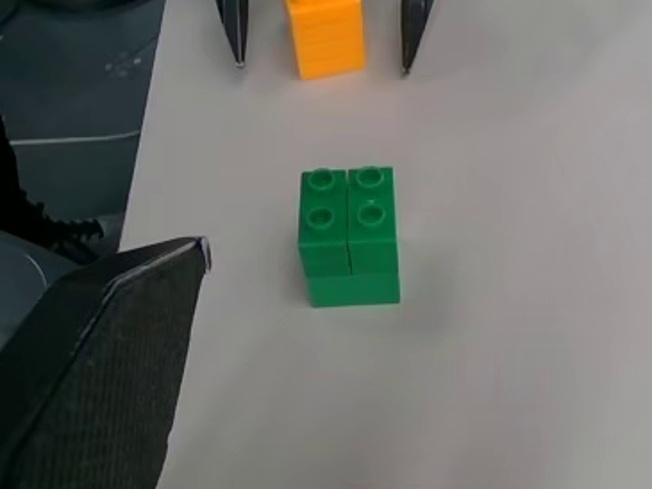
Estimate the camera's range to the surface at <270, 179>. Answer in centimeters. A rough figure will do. 28 centimeters
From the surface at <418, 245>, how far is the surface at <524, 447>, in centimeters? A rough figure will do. 8 centimeters
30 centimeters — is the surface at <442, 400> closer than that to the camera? Yep
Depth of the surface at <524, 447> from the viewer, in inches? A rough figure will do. 8 inches
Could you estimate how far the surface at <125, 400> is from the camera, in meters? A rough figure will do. 0.08 meters
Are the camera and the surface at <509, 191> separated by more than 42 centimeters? Nope
